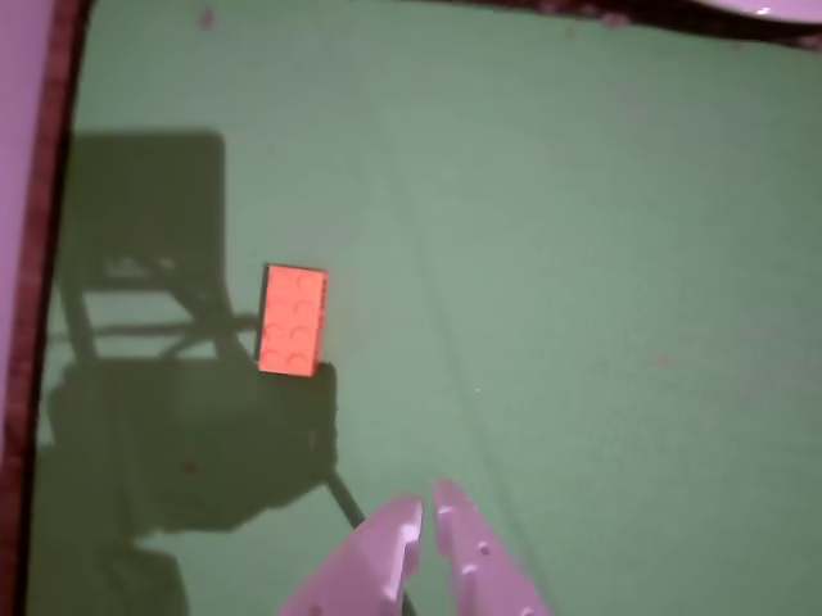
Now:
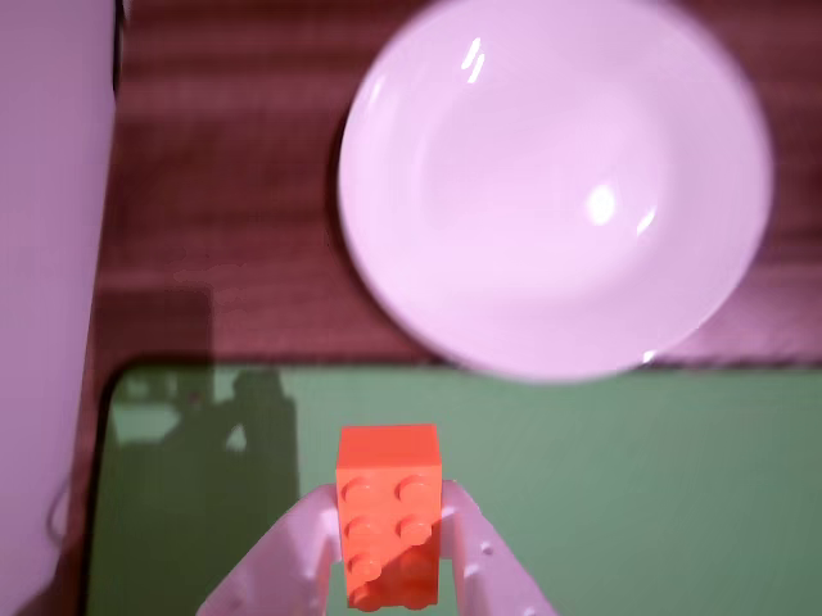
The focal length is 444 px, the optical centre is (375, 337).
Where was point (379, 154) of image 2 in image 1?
out of view
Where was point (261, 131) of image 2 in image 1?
out of view
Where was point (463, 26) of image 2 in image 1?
out of view
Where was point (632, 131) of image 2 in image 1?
out of view
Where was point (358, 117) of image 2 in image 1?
out of view
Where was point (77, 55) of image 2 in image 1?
out of view
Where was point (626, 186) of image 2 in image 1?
out of view
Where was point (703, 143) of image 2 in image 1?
out of view
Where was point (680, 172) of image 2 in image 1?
out of view
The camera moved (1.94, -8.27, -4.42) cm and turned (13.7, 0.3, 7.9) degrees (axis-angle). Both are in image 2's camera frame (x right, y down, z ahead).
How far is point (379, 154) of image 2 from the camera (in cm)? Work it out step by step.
Same point in image 1: out of view, so can't triangulate
Depth by eye ≈ 21.7 cm
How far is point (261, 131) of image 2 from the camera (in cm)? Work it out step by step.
Same point in image 1: out of view, so can't triangulate
Depth by eye ≈ 25.0 cm
